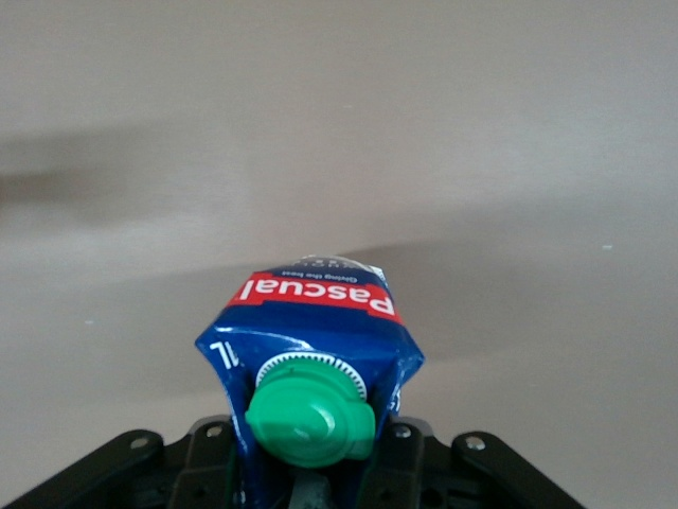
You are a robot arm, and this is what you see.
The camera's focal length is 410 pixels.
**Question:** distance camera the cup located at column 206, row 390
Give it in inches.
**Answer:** Not in this picture

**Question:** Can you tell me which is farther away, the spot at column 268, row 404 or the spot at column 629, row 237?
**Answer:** The spot at column 629, row 237

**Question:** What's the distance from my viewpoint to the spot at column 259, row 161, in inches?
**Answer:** 13.0 in

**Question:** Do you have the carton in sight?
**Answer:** Yes

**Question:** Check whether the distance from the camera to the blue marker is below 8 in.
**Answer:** Not found

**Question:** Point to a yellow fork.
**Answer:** Yellow fork not found

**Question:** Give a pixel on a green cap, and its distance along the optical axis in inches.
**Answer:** column 311, row 413, 4.2 in

